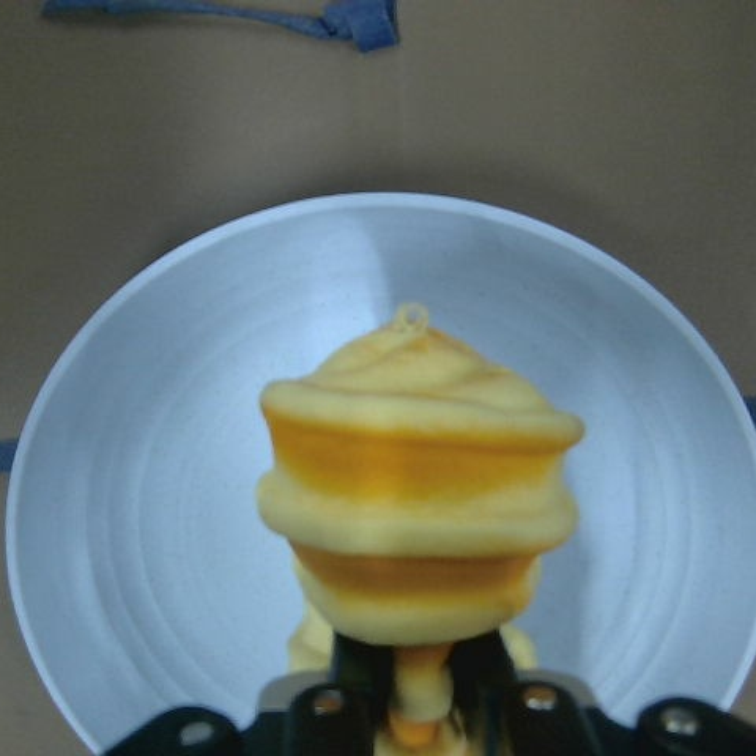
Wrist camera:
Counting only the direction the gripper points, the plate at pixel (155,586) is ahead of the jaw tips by 60mm.
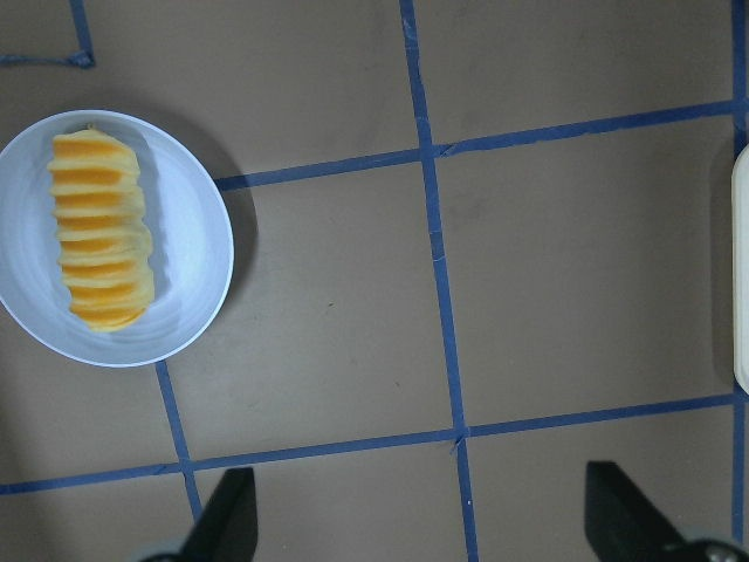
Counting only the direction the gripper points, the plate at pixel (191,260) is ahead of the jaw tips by 290mm.
